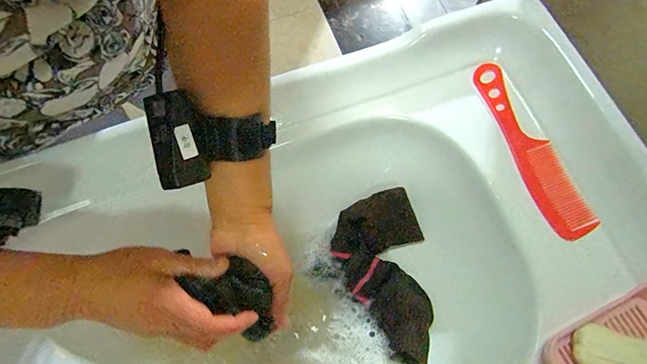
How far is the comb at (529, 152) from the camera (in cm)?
40.3
